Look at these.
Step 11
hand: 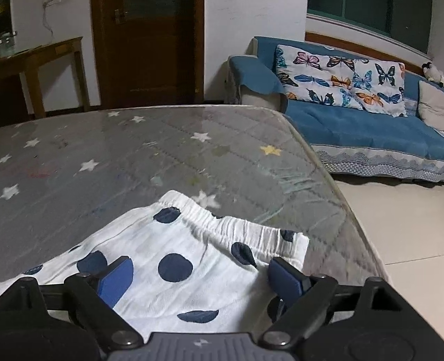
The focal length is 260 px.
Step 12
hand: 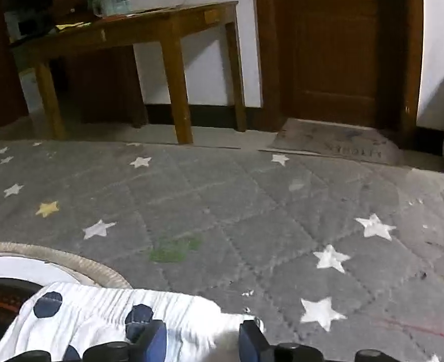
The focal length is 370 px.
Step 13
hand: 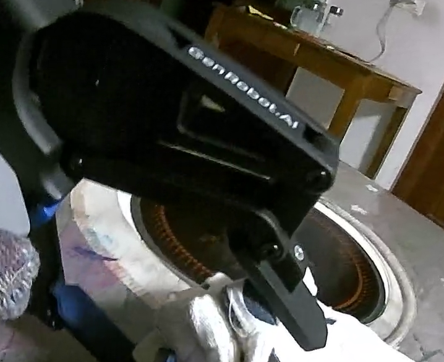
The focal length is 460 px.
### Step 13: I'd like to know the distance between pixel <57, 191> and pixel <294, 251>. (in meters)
0.08

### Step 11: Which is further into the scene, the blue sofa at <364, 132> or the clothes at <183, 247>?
blue sofa

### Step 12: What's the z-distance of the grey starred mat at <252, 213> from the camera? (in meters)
0.27

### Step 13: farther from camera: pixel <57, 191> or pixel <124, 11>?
pixel <57, 191>

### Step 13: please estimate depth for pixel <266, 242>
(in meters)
0.13

